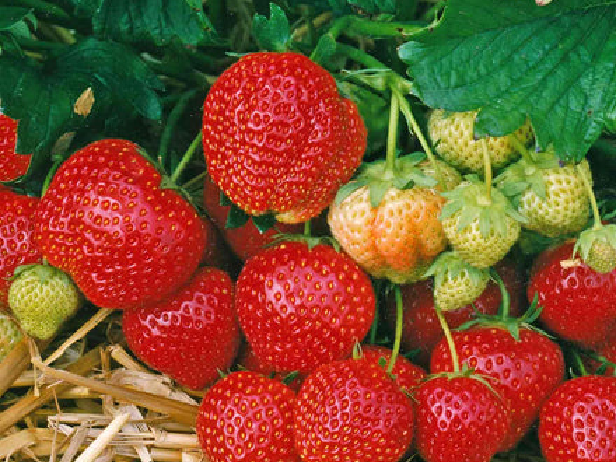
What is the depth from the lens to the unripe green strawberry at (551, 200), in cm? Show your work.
Edges: (498, 186), (592, 186)
Actual size parallel to the image plane ~ 2.4 cm
Apparent size = 592 - 498 = 94 px
Focal length ~ 2910 px
Depth = focal length * actual size / apparent size = 2910 * 2.4 / 94 = 74.3 cm
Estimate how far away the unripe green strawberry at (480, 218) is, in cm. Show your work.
Edges: (452, 189), (504, 257)
Actual size parallel to the image plane ~ 2.2 cm
Apparent size = sqrt((504 - 452)**2 + (257 - 189)**2) = 86 px
Depth = focal length * actual size / apparent size = 2910 * 2.2 / 86 = 74.4 cm
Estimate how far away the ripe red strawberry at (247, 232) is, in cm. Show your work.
Edges: (204, 181), (300, 230)
Actual size parallel to the image plane ~ 2.9 cm
Apparent size = sqrt((300 - 204)**2 + (230 - 181)**2) = 108 px
Depth = focal length * actual size / apparent size = 2910 * 2.9 / 108 = 78.1 cm
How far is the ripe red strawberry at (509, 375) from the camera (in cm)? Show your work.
Edges: (440, 339), (527, 431)
Actual size parallel to the image plane ~ 3.3 cm
Apparent size = sqrt((527 - 440)**2 + (431 - 339)**2) = 127 px
Depth = focal length * actual size / apparent size = 2910 * 3.3 / 127 = 75.6 cm
